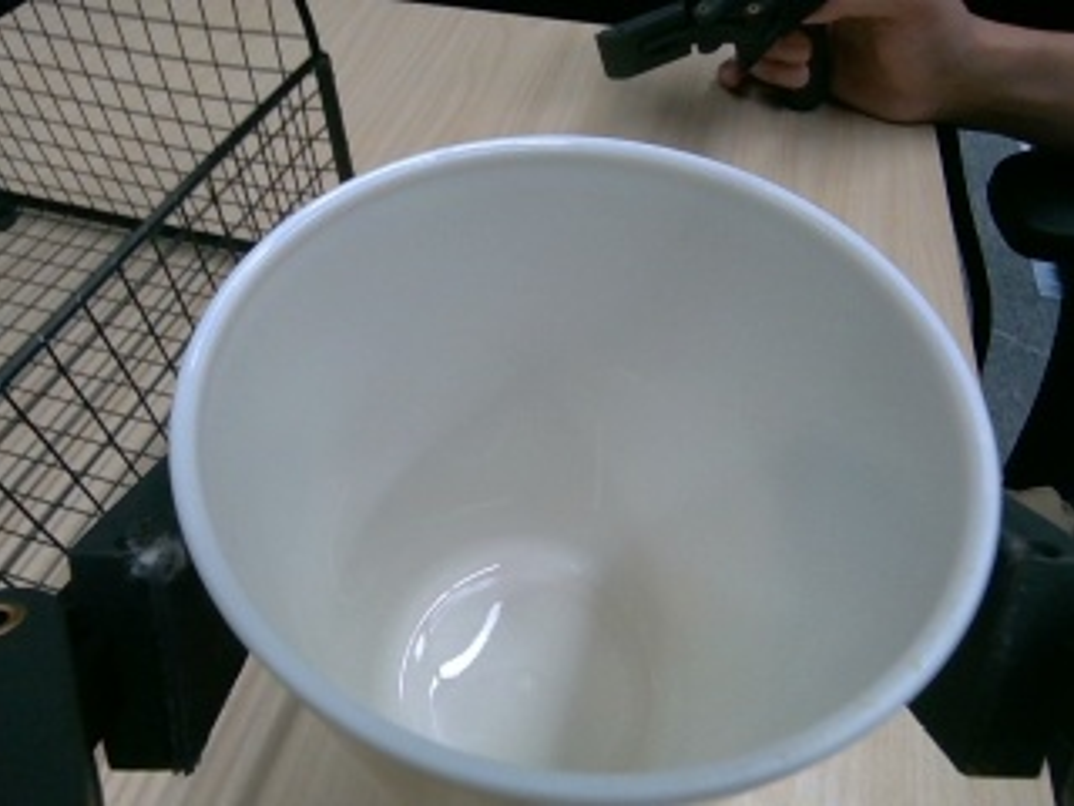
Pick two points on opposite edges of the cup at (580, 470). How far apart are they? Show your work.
True size ≈ 6.3 cm
Edges: (169, 470), (995, 470)
Size in pixels = 995 - 169 = 826 px
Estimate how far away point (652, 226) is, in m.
0.079
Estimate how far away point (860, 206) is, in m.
0.348
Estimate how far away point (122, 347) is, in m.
0.294
